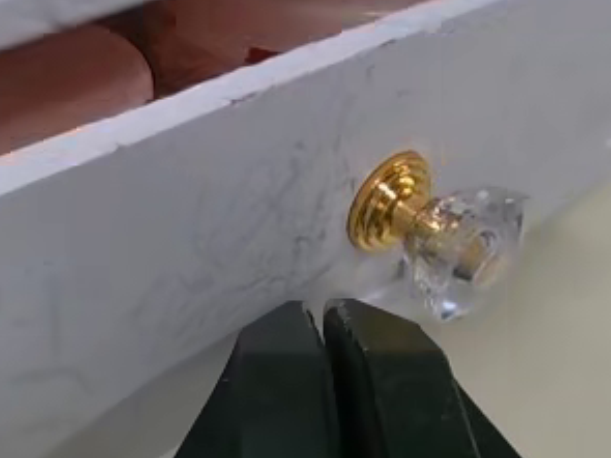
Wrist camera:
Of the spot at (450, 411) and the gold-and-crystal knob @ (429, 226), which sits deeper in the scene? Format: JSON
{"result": "gold-and-crystal knob @ (429, 226)"}

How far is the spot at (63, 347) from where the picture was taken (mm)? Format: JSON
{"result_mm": 74}

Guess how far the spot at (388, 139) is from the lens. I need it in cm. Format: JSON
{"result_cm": 9.4}

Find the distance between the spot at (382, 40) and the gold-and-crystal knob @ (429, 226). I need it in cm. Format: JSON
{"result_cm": 2.4}

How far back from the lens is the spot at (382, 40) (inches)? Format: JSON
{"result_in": 3.3}

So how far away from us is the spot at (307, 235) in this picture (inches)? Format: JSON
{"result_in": 3.7}

